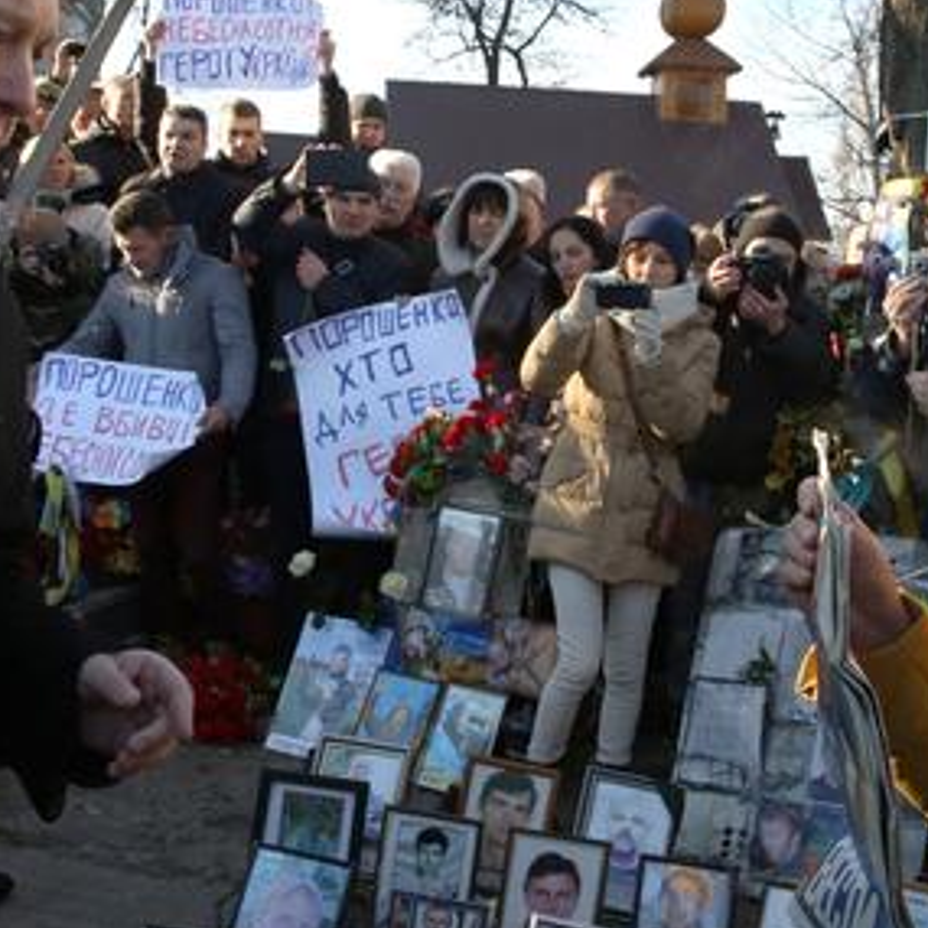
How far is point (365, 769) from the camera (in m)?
5.074
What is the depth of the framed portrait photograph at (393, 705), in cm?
569.5
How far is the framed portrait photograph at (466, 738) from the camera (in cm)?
551.6
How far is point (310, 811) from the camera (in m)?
4.430
